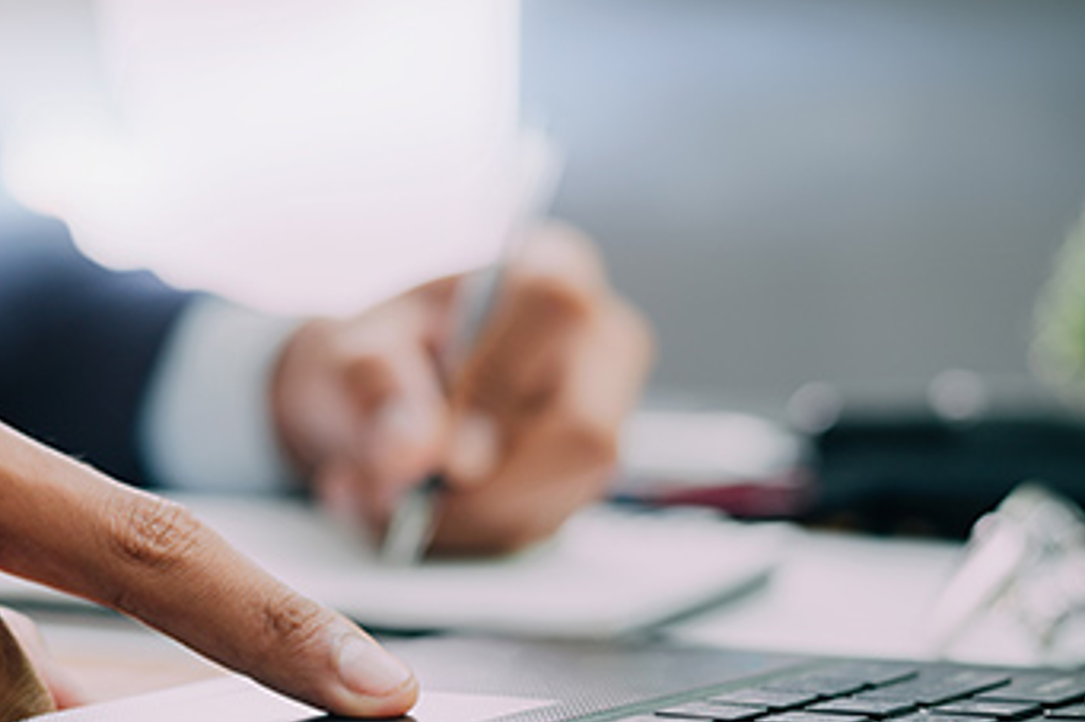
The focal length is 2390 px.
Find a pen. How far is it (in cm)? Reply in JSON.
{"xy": [469, 335], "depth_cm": 70.1}
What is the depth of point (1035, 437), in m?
0.760
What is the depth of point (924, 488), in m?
0.748
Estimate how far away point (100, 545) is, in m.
0.447
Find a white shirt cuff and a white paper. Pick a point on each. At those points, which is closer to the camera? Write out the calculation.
White shirt cuff: pixel (217, 402), depth ≈ 77.6 cm
White paper: pixel (501, 586), depth ≈ 59.3 cm
Compare the depths: 59.3 < 77.6
Answer: white paper
